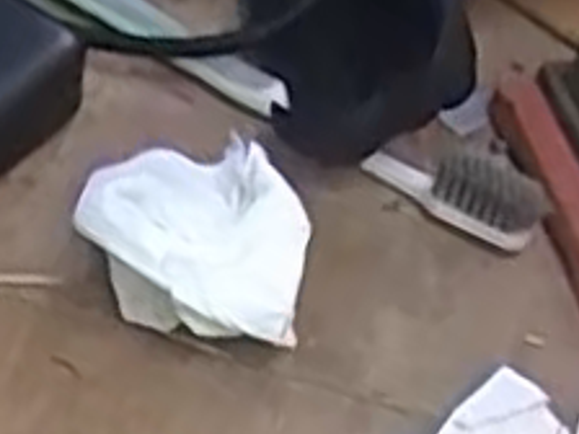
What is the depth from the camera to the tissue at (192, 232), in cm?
34.7
